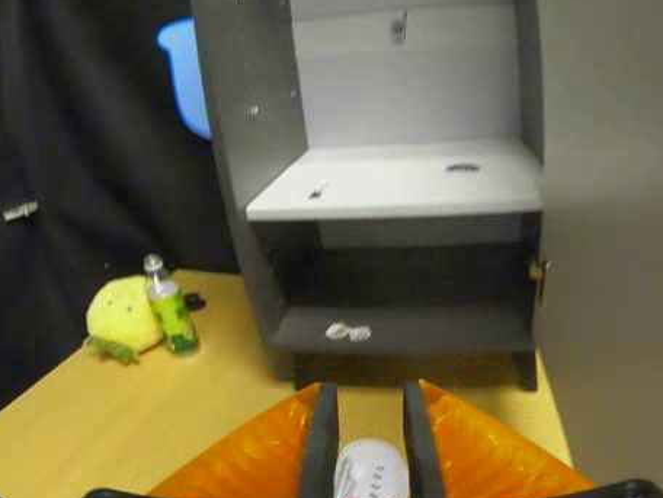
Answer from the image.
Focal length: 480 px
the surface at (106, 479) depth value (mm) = 305
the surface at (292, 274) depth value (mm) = 402
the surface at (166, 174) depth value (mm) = 578
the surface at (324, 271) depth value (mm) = 437
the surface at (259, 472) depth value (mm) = 95
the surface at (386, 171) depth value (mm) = 335
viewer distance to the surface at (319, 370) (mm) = 422
